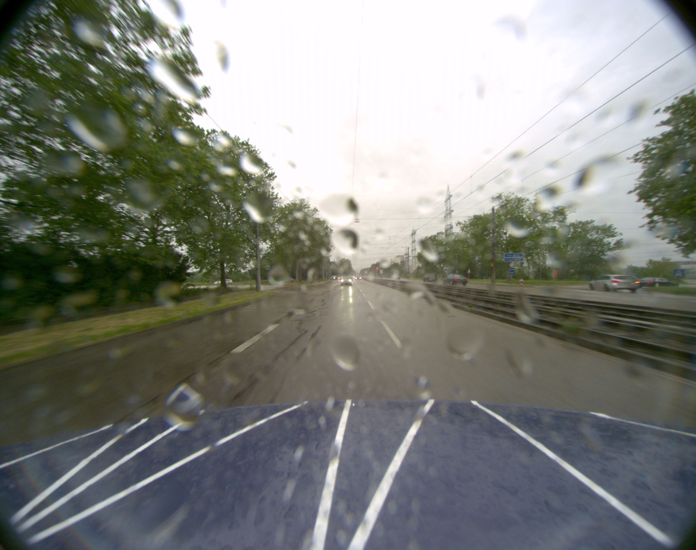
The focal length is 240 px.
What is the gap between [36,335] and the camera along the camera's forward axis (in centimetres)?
759

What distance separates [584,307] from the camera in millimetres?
10615

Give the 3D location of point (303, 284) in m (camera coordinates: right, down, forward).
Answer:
(-8.21, 1.26, 43.83)

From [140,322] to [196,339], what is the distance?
4223 millimetres

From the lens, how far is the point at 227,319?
33.5 feet

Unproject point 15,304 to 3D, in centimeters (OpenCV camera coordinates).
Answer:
(-1420, 116, 1039)

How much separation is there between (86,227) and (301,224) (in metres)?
35.8

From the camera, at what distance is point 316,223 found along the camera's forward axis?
156ft

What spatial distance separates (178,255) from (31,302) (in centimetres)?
1716

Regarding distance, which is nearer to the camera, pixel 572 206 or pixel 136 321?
pixel 136 321

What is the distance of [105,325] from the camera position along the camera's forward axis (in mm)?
8938

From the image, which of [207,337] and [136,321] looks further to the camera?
[136,321]

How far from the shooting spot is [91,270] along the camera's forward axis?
14312 millimetres

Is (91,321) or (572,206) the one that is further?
(572,206)

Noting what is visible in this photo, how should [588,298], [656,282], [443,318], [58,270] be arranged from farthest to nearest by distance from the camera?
[656,282] → [588,298] → [58,270] → [443,318]

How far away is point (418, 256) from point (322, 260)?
31.9 meters

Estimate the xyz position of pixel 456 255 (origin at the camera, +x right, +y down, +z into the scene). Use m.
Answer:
(27.79, -5.75, 63.66)

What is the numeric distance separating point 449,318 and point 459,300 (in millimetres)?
6880

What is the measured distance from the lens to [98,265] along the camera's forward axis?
48.9 ft

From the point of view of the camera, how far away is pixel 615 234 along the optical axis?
54.4 metres

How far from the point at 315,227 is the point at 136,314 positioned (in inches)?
1456

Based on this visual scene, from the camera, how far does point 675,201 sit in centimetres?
1899

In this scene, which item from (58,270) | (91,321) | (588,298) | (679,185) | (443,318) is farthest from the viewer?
(679,185)
